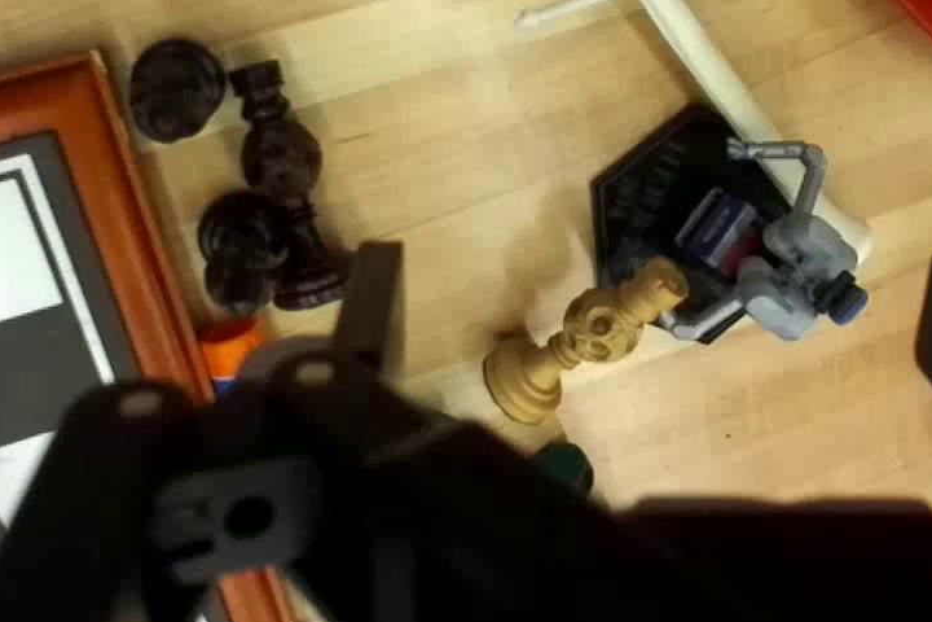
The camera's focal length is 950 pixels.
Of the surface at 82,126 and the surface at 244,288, the surface at 82,126 is lower.
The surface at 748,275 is 45 millimetres above the work surface.
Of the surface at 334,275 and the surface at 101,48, the surface at 334,275 is higher.
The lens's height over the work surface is 312 millimetres.
